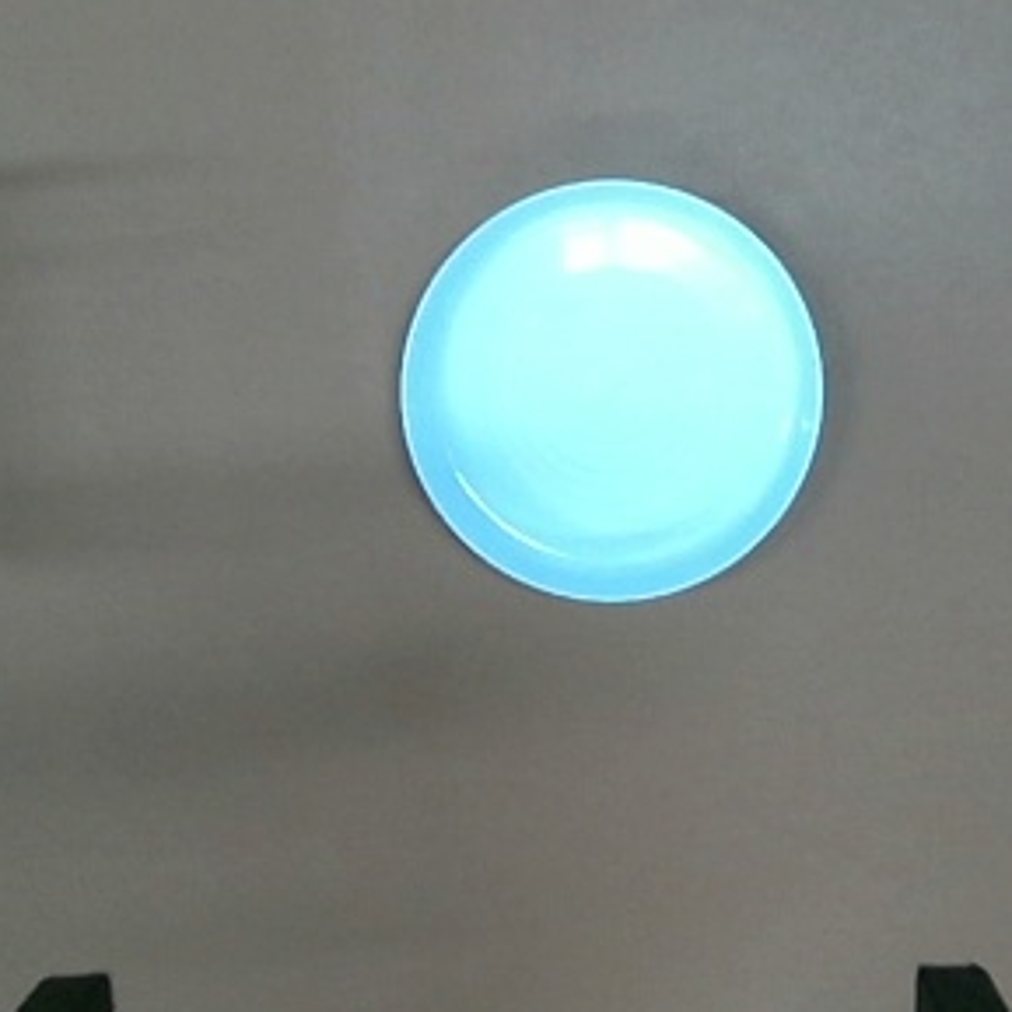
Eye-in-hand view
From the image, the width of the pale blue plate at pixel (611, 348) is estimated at 18 centimetres.
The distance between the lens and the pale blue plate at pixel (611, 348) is 60 centimetres.
